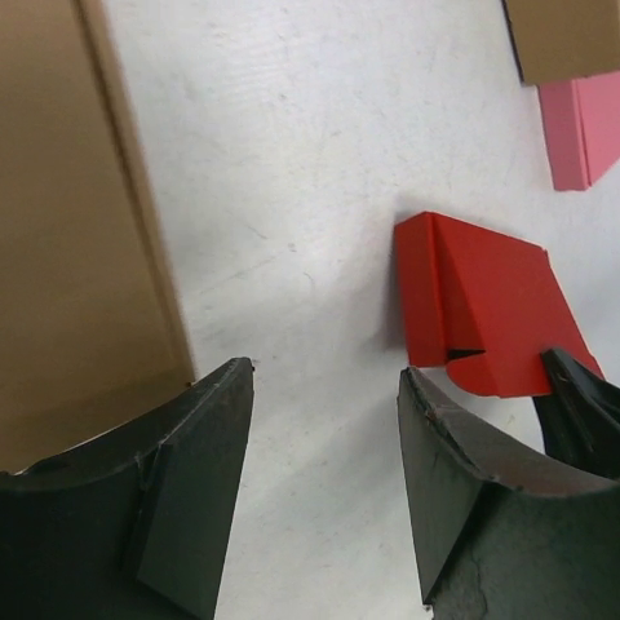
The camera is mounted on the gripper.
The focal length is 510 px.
required lateral move for the brown box near 566,39: right
TCP to the brown box near 566,39 along tool axis: 23.5cm
the pink box near 594,116 L/R: right
fingertip plane to the pink box near 594,116: 24.9cm
